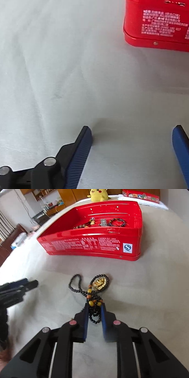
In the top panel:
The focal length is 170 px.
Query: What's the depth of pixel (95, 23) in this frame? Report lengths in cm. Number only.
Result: 19.0
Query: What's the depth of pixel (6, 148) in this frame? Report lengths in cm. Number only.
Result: 13.6
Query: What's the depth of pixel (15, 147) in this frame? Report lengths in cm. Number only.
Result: 13.5
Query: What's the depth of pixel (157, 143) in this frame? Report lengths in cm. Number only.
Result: 12.0
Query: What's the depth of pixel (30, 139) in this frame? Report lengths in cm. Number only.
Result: 13.7
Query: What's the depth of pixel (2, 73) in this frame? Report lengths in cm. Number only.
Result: 17.7
